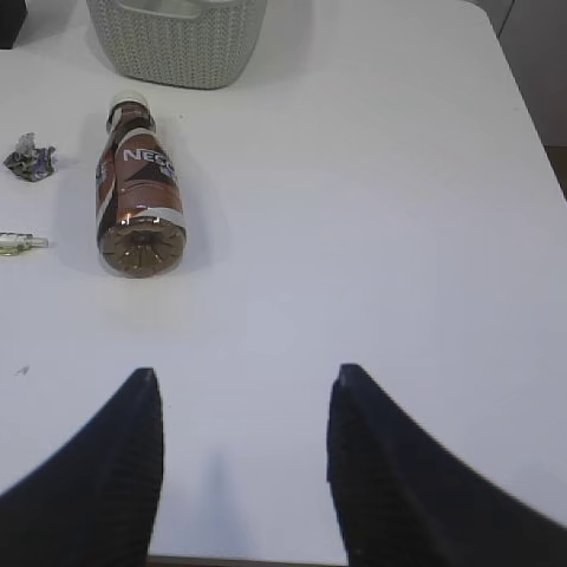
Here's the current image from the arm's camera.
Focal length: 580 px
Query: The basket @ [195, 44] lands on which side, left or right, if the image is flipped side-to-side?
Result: right
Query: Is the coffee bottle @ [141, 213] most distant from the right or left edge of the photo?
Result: right
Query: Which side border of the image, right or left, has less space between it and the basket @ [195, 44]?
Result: left
